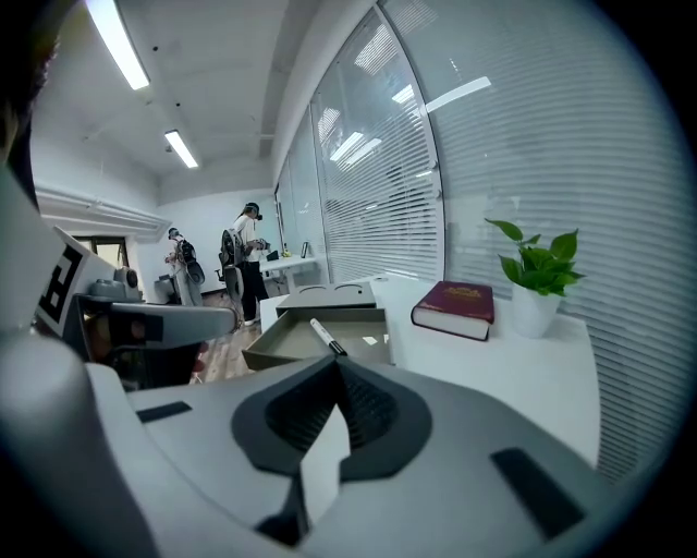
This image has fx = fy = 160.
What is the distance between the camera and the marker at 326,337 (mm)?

299 millimeters

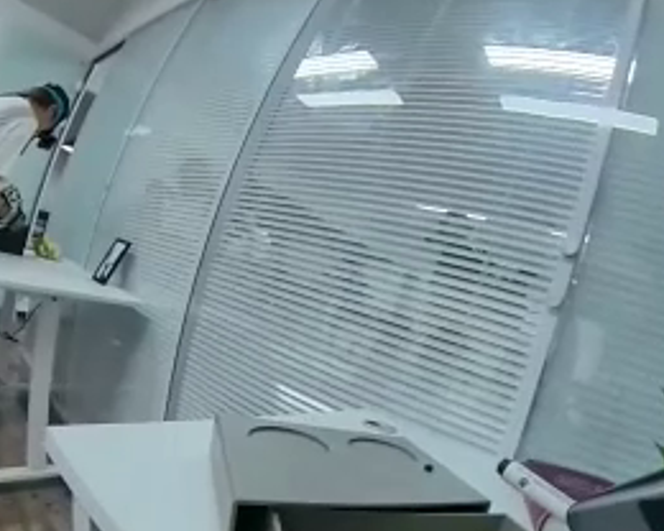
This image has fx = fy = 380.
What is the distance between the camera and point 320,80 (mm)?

1255 millimeters

